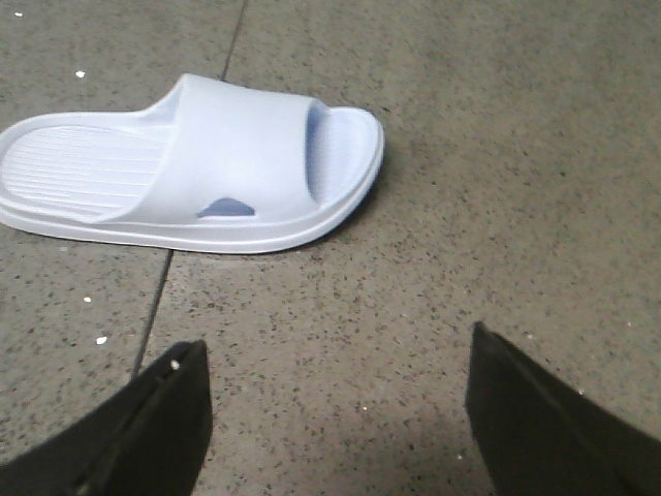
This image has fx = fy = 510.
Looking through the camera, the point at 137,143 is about 313mm away.
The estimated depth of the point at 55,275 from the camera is 289mm.
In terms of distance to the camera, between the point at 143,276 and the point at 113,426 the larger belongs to the point at 143,276.
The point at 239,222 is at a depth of 281mm.
